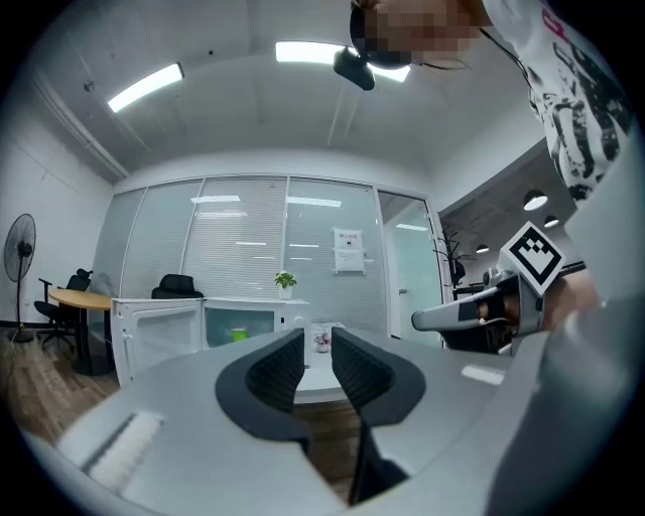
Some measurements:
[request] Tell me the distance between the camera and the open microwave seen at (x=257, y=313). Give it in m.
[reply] 0.58m from the camera.
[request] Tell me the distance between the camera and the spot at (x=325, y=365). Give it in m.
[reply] 0.53m from the camera.
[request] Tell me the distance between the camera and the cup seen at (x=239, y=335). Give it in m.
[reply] 0.52m from the camera.
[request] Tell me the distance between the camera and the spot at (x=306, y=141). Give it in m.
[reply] 1.88m from the camera.
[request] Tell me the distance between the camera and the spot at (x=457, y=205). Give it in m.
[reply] 1.68m from the camera.
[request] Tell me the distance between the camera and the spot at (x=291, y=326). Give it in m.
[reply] 0.54m from the camera.
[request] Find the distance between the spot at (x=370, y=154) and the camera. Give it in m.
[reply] Looks like 2.02m.
